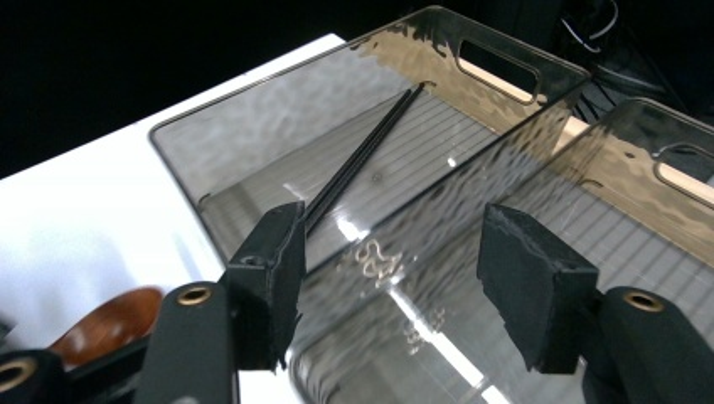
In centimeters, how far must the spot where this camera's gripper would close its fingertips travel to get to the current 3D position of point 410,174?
19.1

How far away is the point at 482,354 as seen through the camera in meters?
0.209

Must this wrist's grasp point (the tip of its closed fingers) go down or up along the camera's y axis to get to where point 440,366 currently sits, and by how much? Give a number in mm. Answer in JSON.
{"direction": "down", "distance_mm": 87}

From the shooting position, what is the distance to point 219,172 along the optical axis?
0.291 m

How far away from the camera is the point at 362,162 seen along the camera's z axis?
30.8 cm

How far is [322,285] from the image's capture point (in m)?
0.173

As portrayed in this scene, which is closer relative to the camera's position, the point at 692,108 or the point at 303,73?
the point at 303,73

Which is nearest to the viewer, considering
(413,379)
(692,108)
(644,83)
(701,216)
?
(413,379)

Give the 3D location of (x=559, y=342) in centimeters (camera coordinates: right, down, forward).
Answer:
(4.1, 2.8, 7.3)

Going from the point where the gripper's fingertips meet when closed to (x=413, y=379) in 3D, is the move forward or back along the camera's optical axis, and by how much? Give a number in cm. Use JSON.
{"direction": "forward", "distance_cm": 9.2}

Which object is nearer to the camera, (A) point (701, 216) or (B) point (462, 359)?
(B) point (462, 359)

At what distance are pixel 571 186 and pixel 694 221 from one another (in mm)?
73

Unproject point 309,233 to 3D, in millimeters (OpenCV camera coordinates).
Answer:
(-35, 23, 270)

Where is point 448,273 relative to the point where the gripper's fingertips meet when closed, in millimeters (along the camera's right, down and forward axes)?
(45, 35, 102)

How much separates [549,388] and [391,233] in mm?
121

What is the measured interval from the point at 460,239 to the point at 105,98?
66.6 cm

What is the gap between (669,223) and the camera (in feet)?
0.802

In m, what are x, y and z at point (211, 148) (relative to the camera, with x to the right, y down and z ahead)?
(-0.109, -0.040, 0.273)

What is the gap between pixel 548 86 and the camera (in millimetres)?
273

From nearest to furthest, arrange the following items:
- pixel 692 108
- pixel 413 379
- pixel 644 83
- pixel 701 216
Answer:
pixel 413 379
pixel 701 216
pixel 692 108
pixel 644 83

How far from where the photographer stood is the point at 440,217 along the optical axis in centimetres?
21.9

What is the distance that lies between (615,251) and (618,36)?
1453 millimetres

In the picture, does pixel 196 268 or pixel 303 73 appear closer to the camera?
pixel 196 268

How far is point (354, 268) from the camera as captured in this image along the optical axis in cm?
18.3

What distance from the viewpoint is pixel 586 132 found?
213mm

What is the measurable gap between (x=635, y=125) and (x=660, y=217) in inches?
2.64

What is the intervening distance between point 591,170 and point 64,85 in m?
0.714
